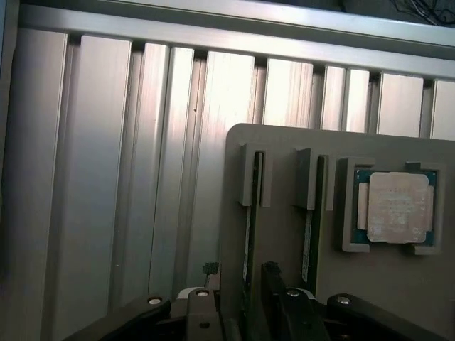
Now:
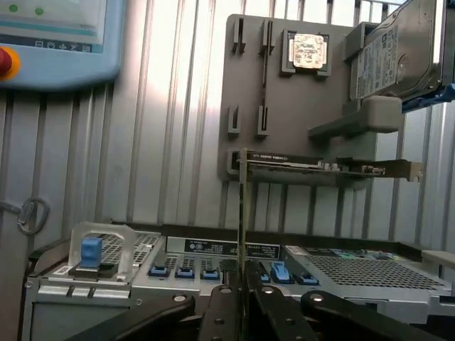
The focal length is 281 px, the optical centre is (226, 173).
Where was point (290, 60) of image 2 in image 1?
[360, 226]
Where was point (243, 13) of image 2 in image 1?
[260, 118]
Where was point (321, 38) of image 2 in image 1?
[424, 177]
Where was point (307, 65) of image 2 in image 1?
[395, 238]
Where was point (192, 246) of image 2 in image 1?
out of view
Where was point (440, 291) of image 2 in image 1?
out of view
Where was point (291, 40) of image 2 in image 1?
[362, 184]
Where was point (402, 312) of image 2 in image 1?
out of view
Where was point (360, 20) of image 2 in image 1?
out of view
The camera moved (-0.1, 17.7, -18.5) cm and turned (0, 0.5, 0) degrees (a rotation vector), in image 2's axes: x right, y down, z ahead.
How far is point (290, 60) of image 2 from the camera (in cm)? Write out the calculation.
In image 1: (360, 226)
Lens distortion: small
Corrected for the turn = (360, 226) rotated by (0, -0.5, 0) degrees = (357, 226)
Parallax in y = 226 - 60 = 166 px
Pixels from centre = 226 - 173 = 53 px
Depth = (focal length * move down - pixels from centre * move ahead) / parallax = (281 * 17.7 - 53 * (-18.5)) / 166 = (4973.7 - (-980.5)) / 166 = 5954.2 / 166 = 35.9 cm
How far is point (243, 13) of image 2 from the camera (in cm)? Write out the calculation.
In image 1: (260, 118)
Lens distortion: small
Corrected for the turn = (260, 118) rotated by (0, -0.5, 0) degrees = (258, 118)
Parallax in y = 118 - 13 = 105 px
Pixels from centre = 118 - 173 = -55 px
Depth = (focal length * move down - pixels from centre * move ahead) / parallax = (281 * 17.7 - (-55) * (-18.5)) / 105 = (4973.7 - 1017.5) / 105 = 3956.2 / 105 = 37.7 cm
